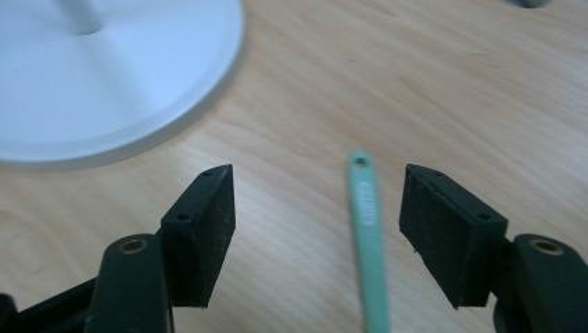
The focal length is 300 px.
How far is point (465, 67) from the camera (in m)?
0.215
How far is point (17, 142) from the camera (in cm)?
16.5
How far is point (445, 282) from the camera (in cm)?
7.8
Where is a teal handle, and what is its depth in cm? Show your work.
Location: (362, 169)
Edge pixels: (357, 243), (382, 240)
Size in pixels = sqrt((382 - 357)**2 + (243 - 240)**2) = 25 px
Actual size ~ 1.3 cm
Distance = focal length * actual size / size in pixels = 300 * 1.3 / 25 = 15.6 cm
